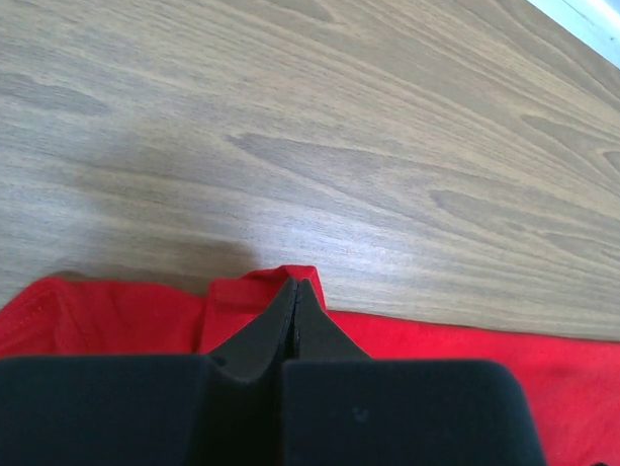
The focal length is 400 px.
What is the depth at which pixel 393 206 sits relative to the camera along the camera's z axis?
8.87 inches

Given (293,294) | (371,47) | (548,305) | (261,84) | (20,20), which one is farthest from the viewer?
(548,305)

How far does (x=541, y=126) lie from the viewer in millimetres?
271

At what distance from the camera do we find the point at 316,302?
0.116 metres

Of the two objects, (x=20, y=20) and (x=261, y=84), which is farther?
(x=261, y=84)

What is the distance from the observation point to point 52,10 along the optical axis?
5.95 inches

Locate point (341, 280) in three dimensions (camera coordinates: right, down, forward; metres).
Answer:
(0.017, 0.026, 0.215)

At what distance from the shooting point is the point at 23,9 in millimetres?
148

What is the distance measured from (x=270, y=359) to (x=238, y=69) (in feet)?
0.484

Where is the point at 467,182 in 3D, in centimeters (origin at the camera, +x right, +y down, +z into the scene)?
(9.9, -3.1, 24.7)

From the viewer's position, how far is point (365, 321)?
22.1 centimetres

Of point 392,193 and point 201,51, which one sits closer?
point 201,51

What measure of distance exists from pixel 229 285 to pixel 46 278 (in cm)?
7.2

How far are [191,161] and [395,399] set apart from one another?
6.48 inches

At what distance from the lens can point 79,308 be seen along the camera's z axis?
0.512 feet

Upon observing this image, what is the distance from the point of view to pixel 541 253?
28.4cm

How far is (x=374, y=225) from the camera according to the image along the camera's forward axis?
221 millimetres

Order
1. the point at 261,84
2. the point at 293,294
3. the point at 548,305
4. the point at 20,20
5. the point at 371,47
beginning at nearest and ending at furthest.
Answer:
the point at 293,294, the point at 20,20, the point at 261,84, the point at 371,47, the point at 548,305

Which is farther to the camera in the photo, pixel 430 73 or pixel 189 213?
pixel 430 73

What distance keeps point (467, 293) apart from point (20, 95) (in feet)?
0.834

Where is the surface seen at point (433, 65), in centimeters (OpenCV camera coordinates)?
(7.1, -9.6, 22.7)

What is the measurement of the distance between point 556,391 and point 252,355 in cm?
31.5

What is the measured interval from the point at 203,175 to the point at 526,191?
217 millimetres
